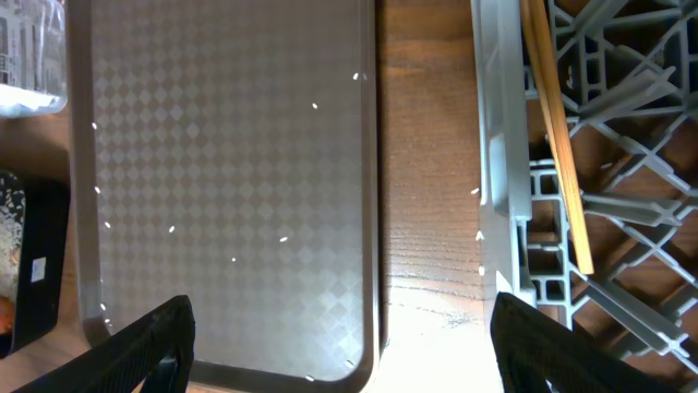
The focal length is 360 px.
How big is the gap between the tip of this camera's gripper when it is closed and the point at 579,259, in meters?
0.176

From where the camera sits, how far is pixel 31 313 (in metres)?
0.346

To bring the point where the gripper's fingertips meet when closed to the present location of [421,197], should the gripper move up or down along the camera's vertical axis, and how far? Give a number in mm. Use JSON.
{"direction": "up", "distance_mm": 33}

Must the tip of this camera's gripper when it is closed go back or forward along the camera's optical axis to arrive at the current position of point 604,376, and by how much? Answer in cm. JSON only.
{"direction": "back", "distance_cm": 3.6}

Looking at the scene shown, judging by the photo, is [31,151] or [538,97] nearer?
[538,97]

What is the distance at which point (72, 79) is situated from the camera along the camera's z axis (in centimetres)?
34.7

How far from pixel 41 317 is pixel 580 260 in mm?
479

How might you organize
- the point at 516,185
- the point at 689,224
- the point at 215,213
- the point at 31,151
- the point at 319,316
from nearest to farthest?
the point at 516,185 → the point at 689,224 → the point at 319,316 → the point at 215,213 → the point at 31,151

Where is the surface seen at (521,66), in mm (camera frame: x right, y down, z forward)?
(75, -54, 149)

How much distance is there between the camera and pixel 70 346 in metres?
0.374

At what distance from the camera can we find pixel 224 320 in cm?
31.1

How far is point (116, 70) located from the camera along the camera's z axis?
33.7 centimetres

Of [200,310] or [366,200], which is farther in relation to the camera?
[200,310]

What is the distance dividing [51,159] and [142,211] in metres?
0.132

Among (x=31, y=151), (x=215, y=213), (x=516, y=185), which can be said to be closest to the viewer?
(x=516, y=185)

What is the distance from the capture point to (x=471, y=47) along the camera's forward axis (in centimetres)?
24.7

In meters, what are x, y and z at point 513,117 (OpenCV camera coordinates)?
(0.071, -0.033, 0.150)

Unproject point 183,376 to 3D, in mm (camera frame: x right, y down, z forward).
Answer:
(-42, 47, 91)

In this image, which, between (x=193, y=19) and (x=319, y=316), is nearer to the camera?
(x=319, y=316)

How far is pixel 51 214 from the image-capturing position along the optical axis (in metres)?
0.350

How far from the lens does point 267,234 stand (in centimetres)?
29.5

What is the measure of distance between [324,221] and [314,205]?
0.57 inches

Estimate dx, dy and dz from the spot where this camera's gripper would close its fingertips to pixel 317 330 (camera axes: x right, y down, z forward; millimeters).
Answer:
(-22, 75, 191)

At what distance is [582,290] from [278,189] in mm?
226

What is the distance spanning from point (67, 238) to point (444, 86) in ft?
1.311

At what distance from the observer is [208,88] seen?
0.307 m

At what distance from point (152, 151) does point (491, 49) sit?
0.296 m
